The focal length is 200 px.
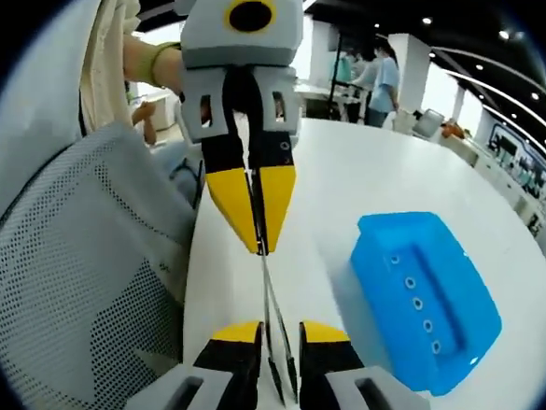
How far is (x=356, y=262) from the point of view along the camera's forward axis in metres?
0.179

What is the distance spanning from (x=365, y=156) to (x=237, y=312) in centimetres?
42.2

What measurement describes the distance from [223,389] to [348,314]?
14.0 centimetres

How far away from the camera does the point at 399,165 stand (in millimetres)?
404

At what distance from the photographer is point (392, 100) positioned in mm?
1498

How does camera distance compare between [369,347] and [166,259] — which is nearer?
[369,347]

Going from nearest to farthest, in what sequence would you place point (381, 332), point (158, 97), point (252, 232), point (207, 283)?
point (252, 232)
point (381, 332)
point (207, 283)
point (158, 97)

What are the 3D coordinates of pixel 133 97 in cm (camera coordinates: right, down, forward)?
(-317.3, -255.7, 315.3)

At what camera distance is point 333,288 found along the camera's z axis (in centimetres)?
16.6

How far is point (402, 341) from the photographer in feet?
0.311

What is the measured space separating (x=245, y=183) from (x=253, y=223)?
22mm

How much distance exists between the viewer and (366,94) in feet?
5.853

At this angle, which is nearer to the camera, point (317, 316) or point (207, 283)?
point (317, 316)

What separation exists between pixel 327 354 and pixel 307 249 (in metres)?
0.141

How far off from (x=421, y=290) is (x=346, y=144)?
0.407m

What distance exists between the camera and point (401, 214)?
17.5 centimetres

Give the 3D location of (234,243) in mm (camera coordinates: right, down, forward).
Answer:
(-41, 41, 207)

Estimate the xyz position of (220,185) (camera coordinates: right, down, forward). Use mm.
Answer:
(-27, -11, 100)

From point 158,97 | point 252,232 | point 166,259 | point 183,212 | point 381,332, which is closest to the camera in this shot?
point 252,232

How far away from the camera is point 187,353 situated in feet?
0.366

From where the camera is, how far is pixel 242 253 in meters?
0.196

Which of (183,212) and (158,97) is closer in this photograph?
(183,212)

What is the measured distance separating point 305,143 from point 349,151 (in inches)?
4.18
